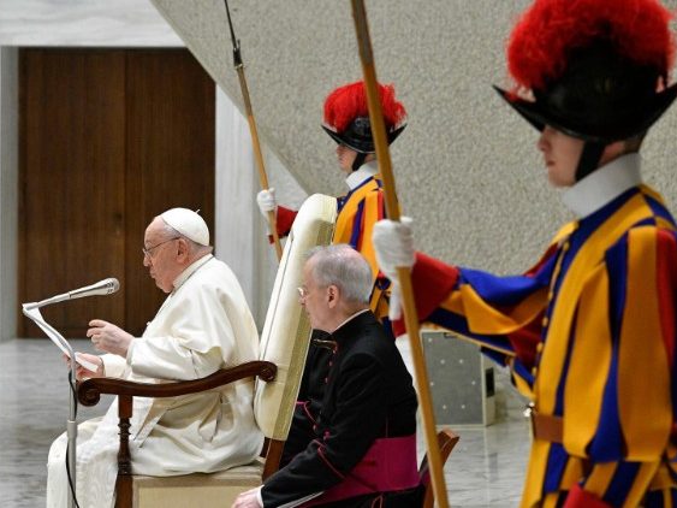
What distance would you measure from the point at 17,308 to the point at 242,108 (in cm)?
1032

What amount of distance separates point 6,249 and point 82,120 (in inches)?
55.9

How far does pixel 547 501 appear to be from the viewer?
167 inches

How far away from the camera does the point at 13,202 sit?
23129mm

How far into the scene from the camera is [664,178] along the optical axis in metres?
14.1

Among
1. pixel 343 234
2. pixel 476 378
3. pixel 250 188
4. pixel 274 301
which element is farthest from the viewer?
pixel 250 188

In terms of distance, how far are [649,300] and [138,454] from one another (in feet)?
12.5

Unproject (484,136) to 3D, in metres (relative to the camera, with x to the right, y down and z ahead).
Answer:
(0.70, -0.57, 13.95)

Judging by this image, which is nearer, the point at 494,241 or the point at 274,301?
the point at 274,301

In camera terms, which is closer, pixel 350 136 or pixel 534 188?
pixel 350 136

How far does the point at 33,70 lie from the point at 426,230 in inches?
388

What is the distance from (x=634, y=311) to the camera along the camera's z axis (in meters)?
4.00

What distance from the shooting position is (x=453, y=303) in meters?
4.65

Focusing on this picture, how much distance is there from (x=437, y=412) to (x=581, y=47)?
31.5 ft

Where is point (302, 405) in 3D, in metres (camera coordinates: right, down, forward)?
(-0.10, 0.43, 8.31)

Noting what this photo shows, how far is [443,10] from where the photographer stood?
43.9 feet

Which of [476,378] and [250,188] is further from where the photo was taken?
[250,188]

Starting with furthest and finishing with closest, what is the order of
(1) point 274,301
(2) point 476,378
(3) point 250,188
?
(3) point 250,188 → (2) point 476,378 → (1) point 274,301

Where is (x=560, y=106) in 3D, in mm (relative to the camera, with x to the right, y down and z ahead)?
(325, -215, 4234)

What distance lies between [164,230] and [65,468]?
0.88 meters

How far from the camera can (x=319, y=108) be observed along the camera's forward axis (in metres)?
13.6

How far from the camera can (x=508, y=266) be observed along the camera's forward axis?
1413 cm

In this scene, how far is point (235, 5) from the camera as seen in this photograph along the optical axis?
13113 millimetres
